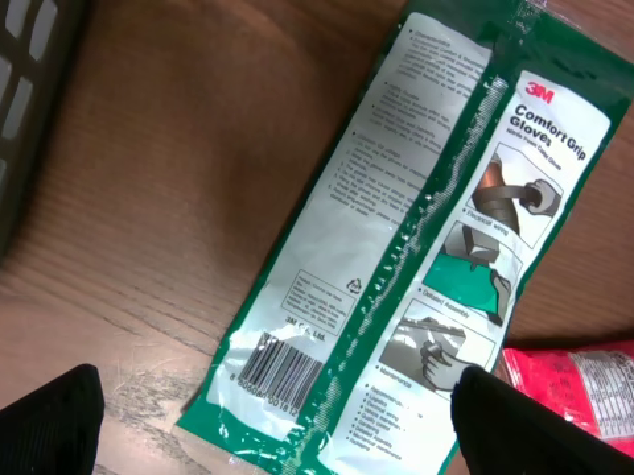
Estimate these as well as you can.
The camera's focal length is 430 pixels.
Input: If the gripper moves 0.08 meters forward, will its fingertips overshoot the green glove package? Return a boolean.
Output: False
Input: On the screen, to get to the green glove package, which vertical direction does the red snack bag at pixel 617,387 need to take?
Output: up
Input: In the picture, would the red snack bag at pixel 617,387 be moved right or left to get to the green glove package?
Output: left
